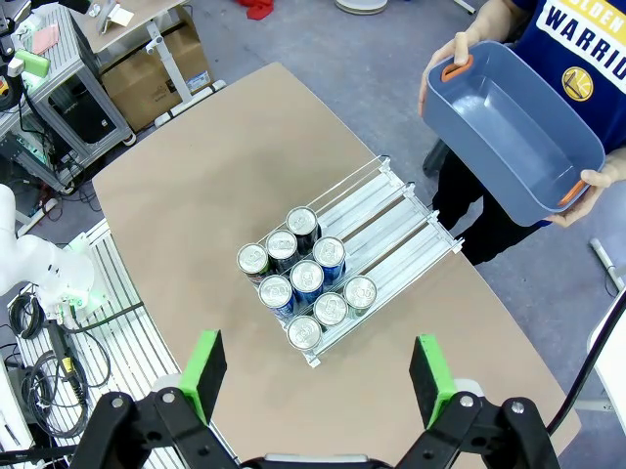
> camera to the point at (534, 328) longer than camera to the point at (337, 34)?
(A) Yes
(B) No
B
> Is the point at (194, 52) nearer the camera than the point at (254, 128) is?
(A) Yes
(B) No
B
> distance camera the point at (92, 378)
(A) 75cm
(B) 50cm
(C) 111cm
A
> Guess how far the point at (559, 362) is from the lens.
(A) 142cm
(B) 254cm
A
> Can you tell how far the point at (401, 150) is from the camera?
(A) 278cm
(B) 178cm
B
